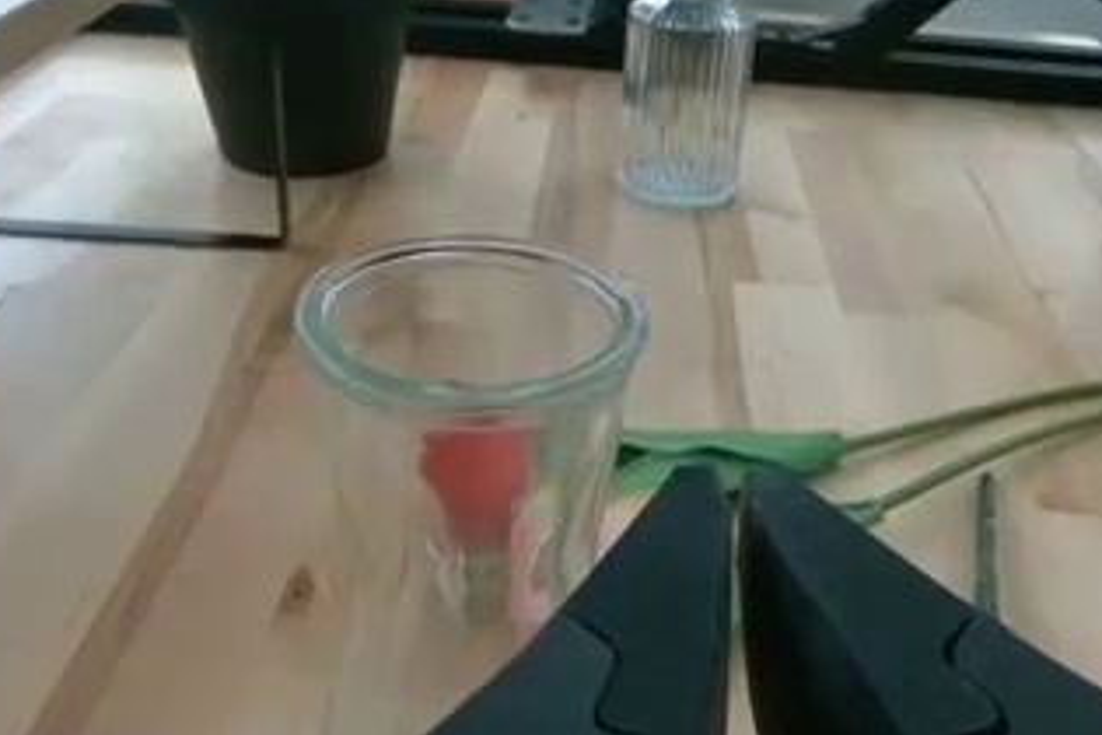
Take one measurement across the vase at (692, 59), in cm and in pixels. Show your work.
True size ≈ 5.5 cm
Edge pixels: (628, 55), (751, 64)
Size in pixels = sqrt((751 - 628)^2 + (64 - 55)^2) = 123 px
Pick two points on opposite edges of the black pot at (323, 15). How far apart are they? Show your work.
True size ≈ 9.4 cm
Edge pixels: (190, 49), (404, 49)
Size in pixels = 404 - 190 = 214 px
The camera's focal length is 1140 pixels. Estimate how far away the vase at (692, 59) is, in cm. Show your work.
Distance = focal length * true size / size in pixels = 1140 * 5.5 / 123 = 51.0 cm
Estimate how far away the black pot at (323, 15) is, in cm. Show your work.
Distance = focal length * true size / size in pixels = 1140 * 9.4 / 214 = 50.1 cm
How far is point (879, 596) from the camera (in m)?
0.077
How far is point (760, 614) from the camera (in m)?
0.090
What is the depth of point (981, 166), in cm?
60.7
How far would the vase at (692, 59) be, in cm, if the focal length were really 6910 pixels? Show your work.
Distance = focal length * true size / size in pixels = 6910 * 5.5 / 123 = 309.0 cm
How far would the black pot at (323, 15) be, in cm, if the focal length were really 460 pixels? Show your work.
Distance = focal length * true size / size in pixels = 460 * 9.4 / 214 = 20.2 cm
